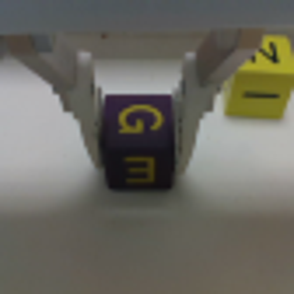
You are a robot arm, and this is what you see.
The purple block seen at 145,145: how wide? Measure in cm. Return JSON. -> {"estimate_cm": 3.3}
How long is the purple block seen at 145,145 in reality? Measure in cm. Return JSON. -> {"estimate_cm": 4.7}
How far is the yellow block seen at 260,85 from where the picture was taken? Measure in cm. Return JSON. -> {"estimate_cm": 20.7}
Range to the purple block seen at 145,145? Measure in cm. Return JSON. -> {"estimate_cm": 17.1}
